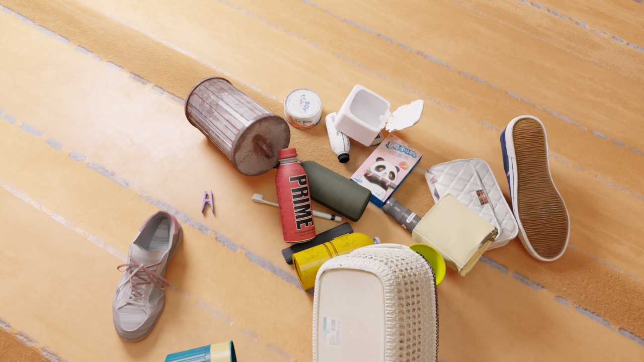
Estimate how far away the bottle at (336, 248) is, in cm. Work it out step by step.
Edges: (296, 273), (380, 240)
True span ≈ 16.8 cm
Span in the image = √((380 - 296)² + (273 - 240)²) = 90 px
Focal length ≈ 460 px
Distance from the camera = focal length × true span / span in the image = 460 × 16.8 / 90 = 85.9 cm
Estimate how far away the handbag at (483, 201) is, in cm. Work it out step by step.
Edges: (451, 160), (494, 248)
True span ≈ 19.8 cm
Span in the image = √((494 - 451)² + (248 - 160)²) = 98 px
Distance from the camera = focal length × true span / span in the image = 460 × 19.8 / 98 = 92.9 cm
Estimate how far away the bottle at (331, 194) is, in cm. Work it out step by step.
Edges: (300, 164), (369, 201)
True span ≈ 15.8 cm
Span in the image = √((369 - 300)² + (201 - 164)²) = 78 px
Distance from the camera = focal length × true span / span in the image = 460 × 15.8 / 78 = 93.2 cm
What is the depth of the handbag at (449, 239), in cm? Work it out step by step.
Edges: (427, 212), (482, 254)
True span ≈ 12.8 cm
Span in the image = √((482 - 427)² + (254 - 212)²) = 69 px
Distance from the camera = focal length × true span / span in the image = 460 × 12.8 / 69 = 85.3 cm
